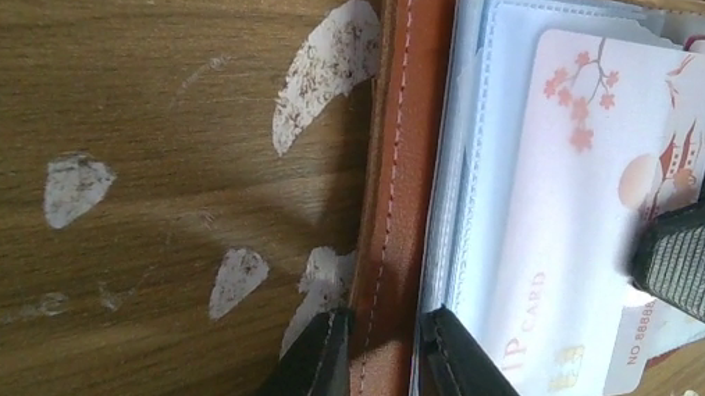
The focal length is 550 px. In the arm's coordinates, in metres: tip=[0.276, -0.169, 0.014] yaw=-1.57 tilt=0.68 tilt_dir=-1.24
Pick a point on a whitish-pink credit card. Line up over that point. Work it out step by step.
Whitish-pink credit card: pixel (591, 213)
Going straight down, the gripper lands at: (375, 337)
Gap right in the image ≈ 0.048 m
Gap up in the image ≈ 0.015 m
Image right, in the arm's axes = (cos(yaw), sin(yaw)) = (cos(-1.57), sin(-1.57)) = (0.001, -1.000)
Image up, in the arm's axes = (-sin(yaw), cos(yaw)) = (1.000, 0.001)
Move = gap right · image right + gap up · image up = 0.048 · (0.001, -1.000) + 0.015 · (1.000, 0.001) = (0.015, -0.048) m
Goal = tip + move = (0.276, -0.169) + (0.015, -0.048) = (0.291, -0.217) m
Distance to move = √(0.015² + (-0.048)²) = 0.050 m
Lined up already (within 0.02 m)? 0.050 ≥ 0.02, so no
